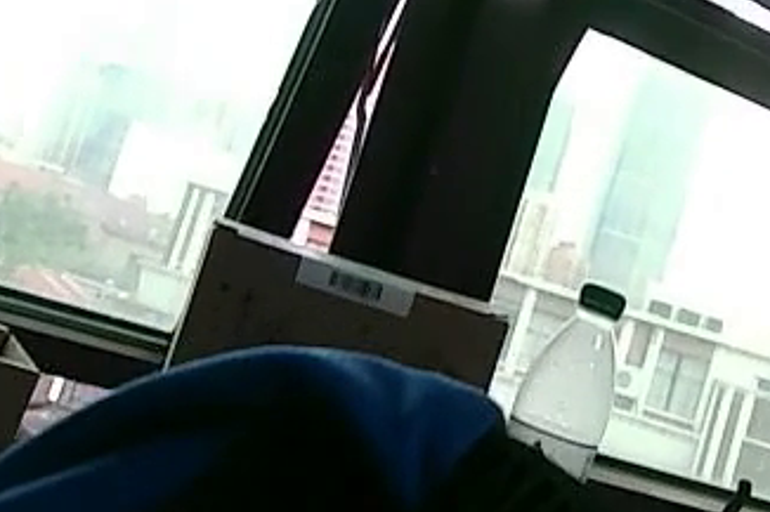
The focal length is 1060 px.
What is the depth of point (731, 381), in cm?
98.3
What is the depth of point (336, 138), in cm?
78.8
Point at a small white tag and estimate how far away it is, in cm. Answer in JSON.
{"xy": [334, 279], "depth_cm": 58.6}
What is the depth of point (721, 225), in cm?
96.0
